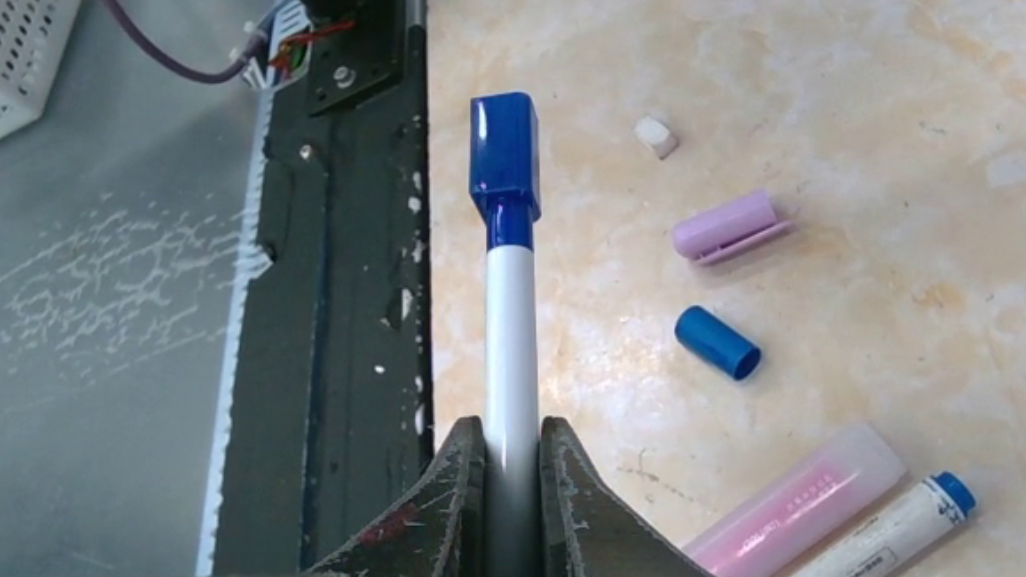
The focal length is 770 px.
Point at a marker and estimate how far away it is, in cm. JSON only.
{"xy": [929, 510], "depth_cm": 22.6}
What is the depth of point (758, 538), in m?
0.245
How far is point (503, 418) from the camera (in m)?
0.128
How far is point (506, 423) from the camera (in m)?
0.127
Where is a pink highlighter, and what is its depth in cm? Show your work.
Pixel: (851, 471)
Opposite edges: (775, 483), (818, 540)
Size in the image = sqrt((818 - 775)^2 + (540 - 483)^2) = 71 px
True size ≈ 2.1 cm
Distance from the camera = focal length * true size / size in the image = 770 * 2.1 / 71 = 22.8 cm
